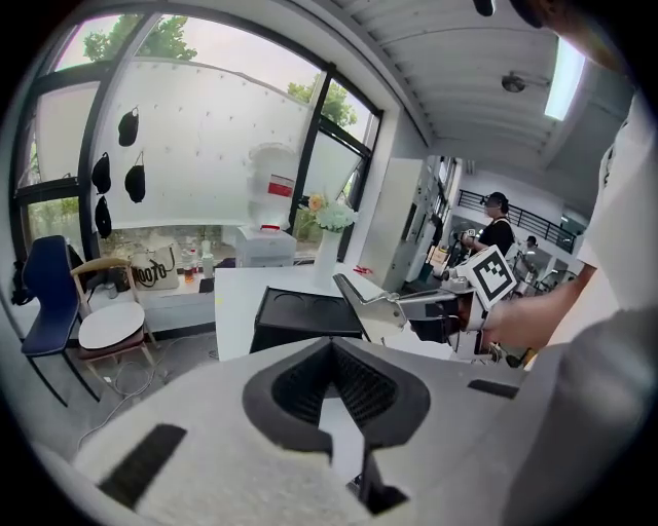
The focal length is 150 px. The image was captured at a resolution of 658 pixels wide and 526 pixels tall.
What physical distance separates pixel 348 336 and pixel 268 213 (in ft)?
2.38

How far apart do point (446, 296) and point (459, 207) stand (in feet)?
25.62

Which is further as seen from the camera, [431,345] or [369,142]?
[369,142]

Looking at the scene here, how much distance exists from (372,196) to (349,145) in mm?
675

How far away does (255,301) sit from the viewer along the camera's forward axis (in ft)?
1.47

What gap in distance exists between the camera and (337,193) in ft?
6.07

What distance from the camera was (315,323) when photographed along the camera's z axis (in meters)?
0.34

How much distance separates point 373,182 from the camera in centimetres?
179.3

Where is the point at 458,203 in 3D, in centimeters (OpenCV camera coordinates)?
(552.4, -247.9, 531.6)

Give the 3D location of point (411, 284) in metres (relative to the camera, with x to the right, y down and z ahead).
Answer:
(1.427, 0.391, 2.488)

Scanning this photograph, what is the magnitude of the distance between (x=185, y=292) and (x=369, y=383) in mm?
1251

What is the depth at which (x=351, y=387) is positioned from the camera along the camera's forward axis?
77mm

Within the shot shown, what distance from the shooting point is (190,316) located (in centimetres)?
86.5

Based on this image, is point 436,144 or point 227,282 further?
point 436,144

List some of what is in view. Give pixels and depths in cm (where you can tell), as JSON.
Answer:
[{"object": "container", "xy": [308, 313], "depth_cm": 36.4}, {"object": "person", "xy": [496, 221]}]

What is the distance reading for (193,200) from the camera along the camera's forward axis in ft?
2.93

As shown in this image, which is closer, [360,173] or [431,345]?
[431,345]

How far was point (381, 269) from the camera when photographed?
1.79 meters
